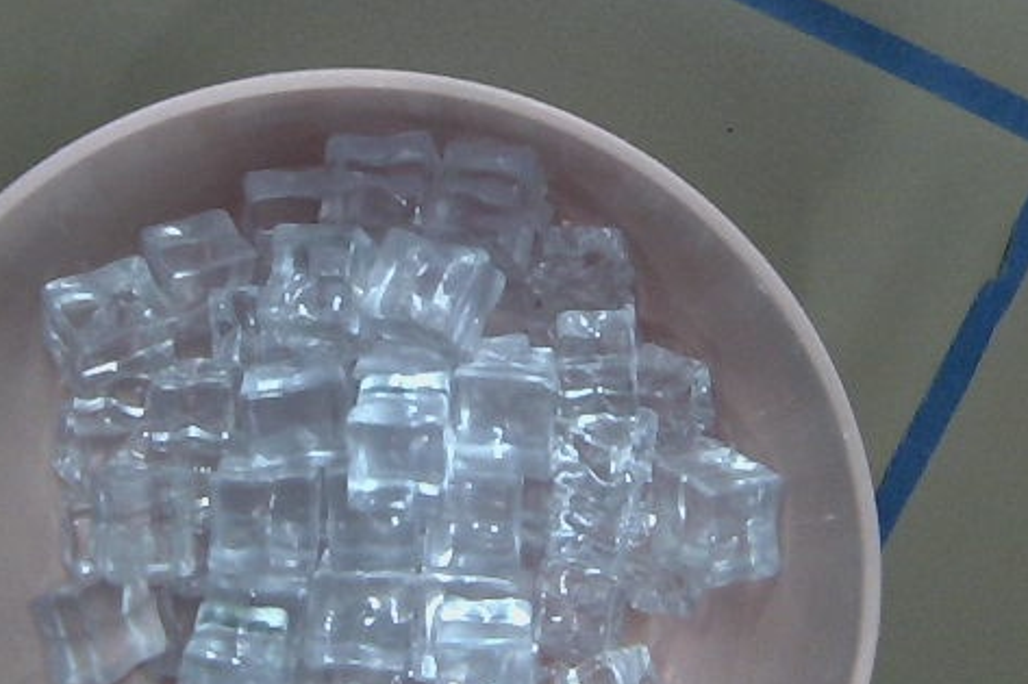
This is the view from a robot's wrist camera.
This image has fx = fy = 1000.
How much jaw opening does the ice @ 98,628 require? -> 2.7cm
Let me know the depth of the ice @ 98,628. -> 24.3cm
